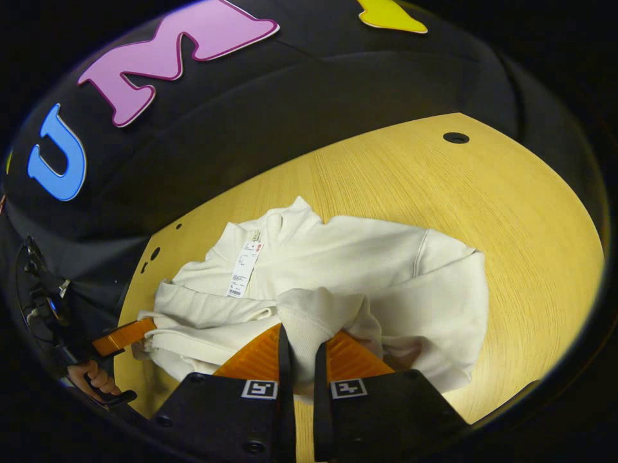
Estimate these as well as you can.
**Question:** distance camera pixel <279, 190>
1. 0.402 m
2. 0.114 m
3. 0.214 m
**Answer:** 1

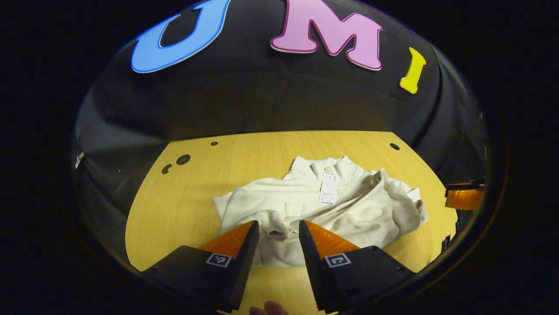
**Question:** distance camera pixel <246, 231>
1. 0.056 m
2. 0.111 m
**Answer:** 2

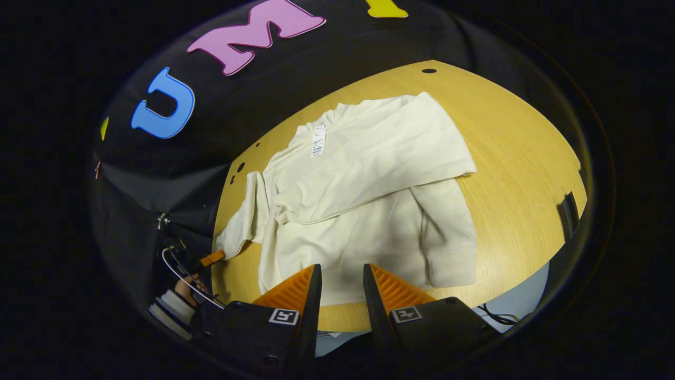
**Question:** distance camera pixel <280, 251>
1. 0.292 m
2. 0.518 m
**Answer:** 1

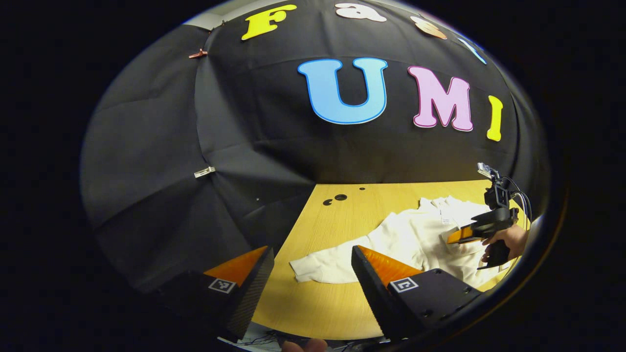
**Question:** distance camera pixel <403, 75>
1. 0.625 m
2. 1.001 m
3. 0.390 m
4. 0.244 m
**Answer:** 3

